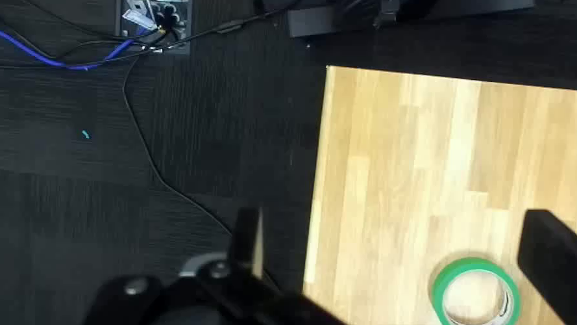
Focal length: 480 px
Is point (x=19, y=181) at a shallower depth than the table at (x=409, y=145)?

no

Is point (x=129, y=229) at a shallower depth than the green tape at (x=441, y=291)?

no

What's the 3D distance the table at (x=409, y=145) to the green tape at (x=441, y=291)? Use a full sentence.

Measured point to point, the table at (x=409, y=145) and the green tape at (x=441, y=291) are 0.18 metres apart.

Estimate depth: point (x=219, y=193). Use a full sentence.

In this image, the depth of point (x=219, y=193) is roughly 1.40 metres.

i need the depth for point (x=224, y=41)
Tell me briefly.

Along the camera's viewing axis, point (x=224, y=41) is 1.35 metres out.

